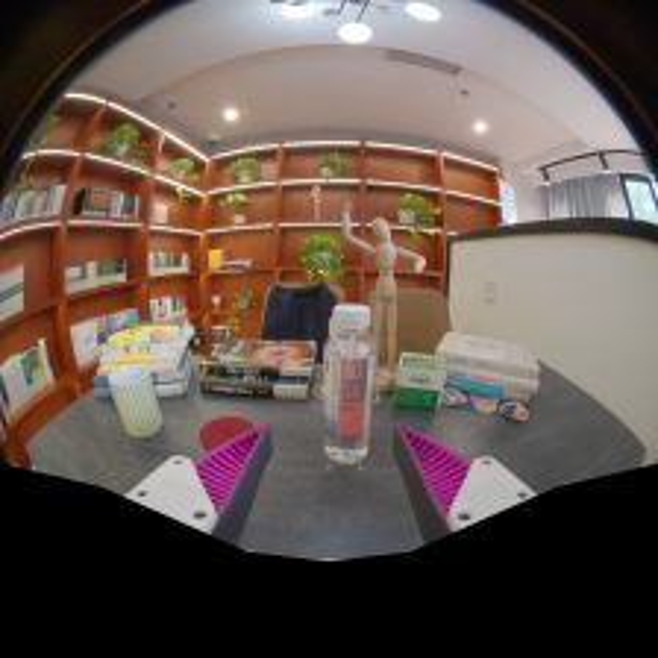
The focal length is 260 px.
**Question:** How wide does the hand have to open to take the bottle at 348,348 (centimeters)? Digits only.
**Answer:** 4.9

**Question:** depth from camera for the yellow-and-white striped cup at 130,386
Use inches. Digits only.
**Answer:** 10.6

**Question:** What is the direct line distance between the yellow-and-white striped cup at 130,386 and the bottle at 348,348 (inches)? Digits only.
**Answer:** 12.0

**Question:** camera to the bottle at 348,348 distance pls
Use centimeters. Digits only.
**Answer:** 25.2

